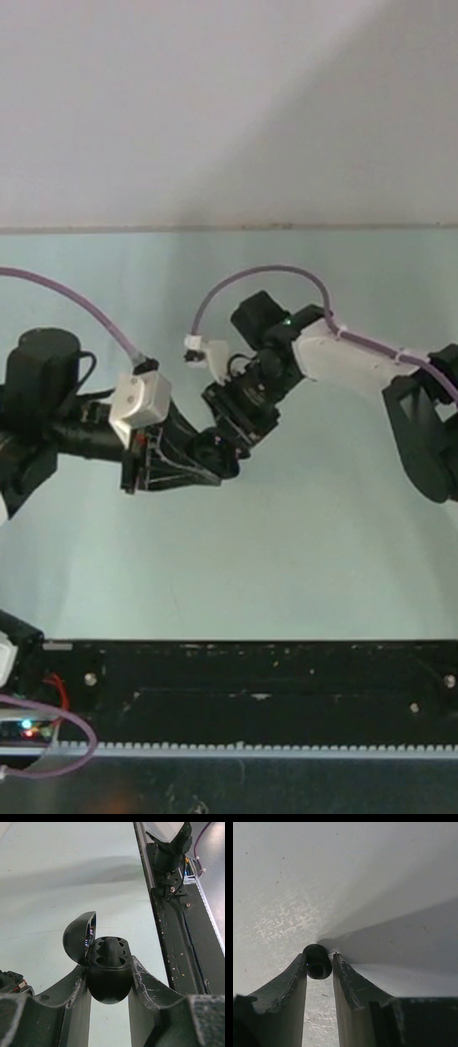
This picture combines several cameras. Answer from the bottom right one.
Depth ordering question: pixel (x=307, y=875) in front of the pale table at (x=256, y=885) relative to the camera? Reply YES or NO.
YES
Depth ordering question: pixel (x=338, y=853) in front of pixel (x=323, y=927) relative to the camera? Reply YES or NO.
YES
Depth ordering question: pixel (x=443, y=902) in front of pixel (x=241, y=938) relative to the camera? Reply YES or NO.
YES
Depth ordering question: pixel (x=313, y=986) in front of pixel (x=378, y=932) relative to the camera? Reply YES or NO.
NO
